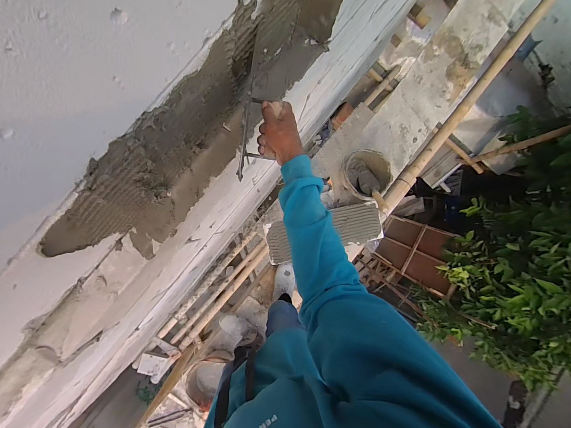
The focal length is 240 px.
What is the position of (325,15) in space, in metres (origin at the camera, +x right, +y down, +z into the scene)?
(0.082, -0.402, 0.495)

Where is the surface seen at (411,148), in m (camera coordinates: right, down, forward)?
(0.663, -0.347, 1.292)

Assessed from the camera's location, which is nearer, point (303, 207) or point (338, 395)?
point (338, 395)

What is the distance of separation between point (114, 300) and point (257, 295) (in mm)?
774

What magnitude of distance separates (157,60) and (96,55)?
80mm

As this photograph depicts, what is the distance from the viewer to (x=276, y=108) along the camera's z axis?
440 mm

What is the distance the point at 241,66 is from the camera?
46.5 centimetres

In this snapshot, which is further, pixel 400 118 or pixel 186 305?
pixel 186 305

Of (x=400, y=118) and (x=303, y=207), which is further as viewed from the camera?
(x=400, y=118)

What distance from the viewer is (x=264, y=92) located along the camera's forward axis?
560 millimetres

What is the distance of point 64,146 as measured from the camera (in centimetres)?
27.3

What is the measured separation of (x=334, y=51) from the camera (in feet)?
2.169

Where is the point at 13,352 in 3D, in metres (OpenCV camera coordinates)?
(-0.531, 0.271, 0.477)

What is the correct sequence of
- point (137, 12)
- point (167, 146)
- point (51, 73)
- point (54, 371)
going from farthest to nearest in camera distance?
point (54, 371) > point (167, 146) > point (137, 12) > point (51, 73)

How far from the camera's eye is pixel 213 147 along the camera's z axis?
21.57 inches

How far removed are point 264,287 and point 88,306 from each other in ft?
2.644

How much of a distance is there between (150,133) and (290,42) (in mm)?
400

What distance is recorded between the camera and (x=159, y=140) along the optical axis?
40.3cm

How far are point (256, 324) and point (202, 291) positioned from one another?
1.705m

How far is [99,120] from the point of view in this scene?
0.289 metres

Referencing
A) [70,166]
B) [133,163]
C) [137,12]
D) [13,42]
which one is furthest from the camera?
[133,163]

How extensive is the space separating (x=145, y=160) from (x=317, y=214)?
0.977 ft

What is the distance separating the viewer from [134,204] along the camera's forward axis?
478 mm
